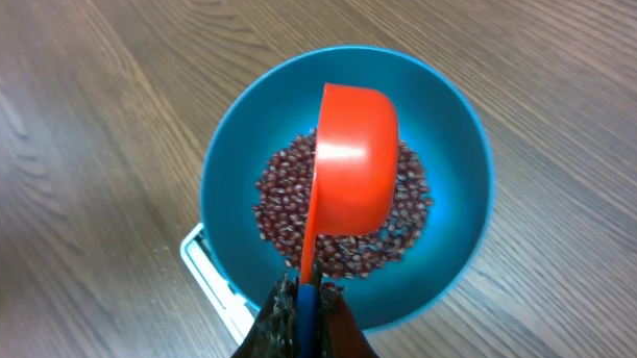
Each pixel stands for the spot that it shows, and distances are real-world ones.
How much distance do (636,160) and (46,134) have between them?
1.914ft

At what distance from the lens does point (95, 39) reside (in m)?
0.423

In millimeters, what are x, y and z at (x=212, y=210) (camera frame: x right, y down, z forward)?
(-67, 20, 212)

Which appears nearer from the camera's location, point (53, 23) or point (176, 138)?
point (176, 138)

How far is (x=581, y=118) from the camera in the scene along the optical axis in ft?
0.867

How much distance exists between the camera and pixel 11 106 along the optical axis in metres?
0.429

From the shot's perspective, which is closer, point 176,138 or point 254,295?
point 254,295

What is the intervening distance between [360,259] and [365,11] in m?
0.248

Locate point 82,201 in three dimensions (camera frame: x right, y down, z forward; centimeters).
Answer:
(-25.5, 2.4, 36.1)

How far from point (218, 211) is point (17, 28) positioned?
0.500m

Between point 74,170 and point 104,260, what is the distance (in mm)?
118

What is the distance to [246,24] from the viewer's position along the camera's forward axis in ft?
1.211

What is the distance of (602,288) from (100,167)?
0.463m

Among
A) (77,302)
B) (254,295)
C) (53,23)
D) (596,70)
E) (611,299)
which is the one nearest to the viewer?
(254,295)

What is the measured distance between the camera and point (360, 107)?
12.7cm

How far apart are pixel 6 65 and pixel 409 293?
588mm

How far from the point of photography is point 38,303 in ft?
1.119

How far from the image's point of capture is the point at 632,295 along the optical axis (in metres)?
0.229

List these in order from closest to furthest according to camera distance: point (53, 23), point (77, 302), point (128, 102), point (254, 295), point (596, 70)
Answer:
point (254, 295) < point (596, 70) < point (77, 302) < point (128, 102) < point (53, 23)

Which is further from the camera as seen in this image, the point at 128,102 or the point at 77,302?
the point at 128,102

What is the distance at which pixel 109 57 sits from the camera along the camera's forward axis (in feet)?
1.340

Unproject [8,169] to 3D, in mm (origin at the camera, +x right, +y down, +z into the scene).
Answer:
(-374, -12, 401)

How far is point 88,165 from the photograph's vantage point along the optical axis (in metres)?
0.372
